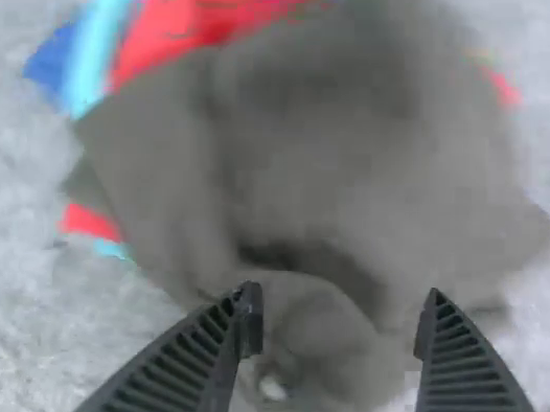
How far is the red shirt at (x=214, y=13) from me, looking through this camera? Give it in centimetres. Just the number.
20.1
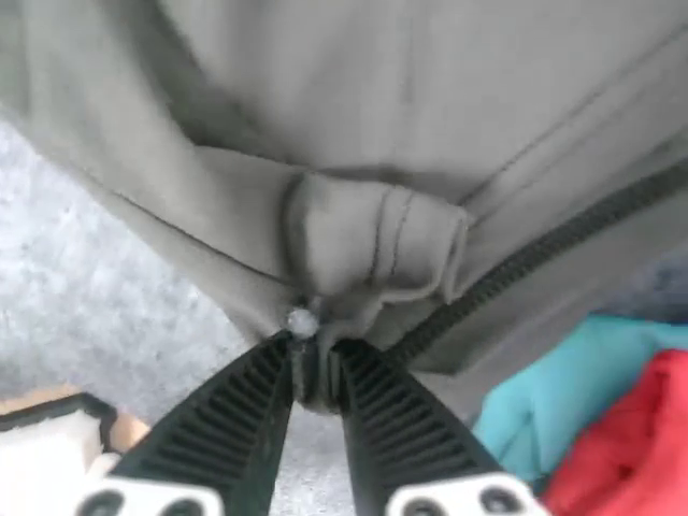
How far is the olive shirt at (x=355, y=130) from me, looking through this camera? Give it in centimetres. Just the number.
13.8
